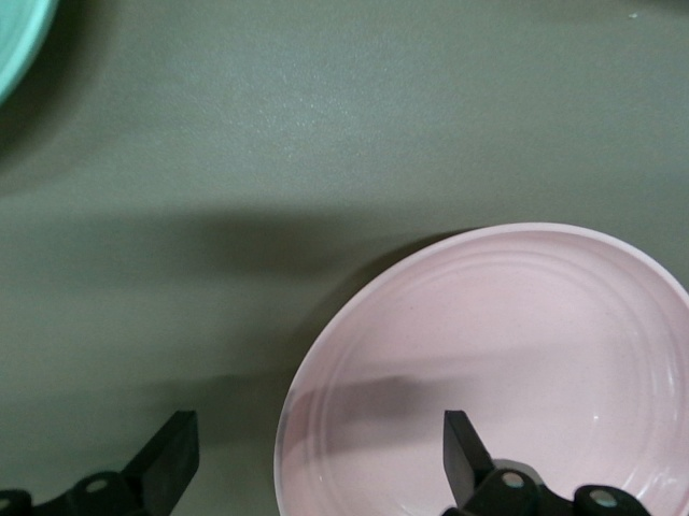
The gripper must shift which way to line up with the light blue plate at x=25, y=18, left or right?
Left
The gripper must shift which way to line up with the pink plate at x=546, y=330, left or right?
Right
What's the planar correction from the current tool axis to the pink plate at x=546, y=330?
10.1cm right, 2.9cm up
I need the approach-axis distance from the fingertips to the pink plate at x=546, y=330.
2.7cm
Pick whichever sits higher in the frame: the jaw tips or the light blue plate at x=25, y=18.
The light blue plate at x=25, y=18
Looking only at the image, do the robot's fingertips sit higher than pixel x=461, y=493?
Yes
